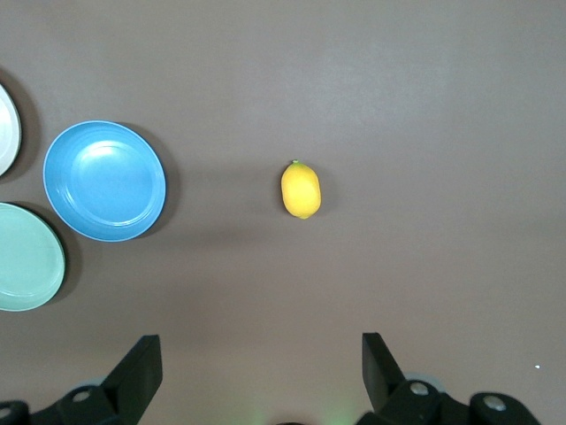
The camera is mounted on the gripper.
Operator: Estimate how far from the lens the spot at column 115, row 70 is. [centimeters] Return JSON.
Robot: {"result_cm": 54.1}
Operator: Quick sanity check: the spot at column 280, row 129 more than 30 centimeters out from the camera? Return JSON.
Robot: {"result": true}
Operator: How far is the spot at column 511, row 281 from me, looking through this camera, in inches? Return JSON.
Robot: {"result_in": 24.3}
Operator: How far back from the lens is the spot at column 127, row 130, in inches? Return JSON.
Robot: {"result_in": 21.4}
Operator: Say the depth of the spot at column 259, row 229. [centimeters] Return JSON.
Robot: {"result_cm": 60.0}
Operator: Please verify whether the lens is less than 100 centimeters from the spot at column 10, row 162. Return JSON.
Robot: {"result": true}
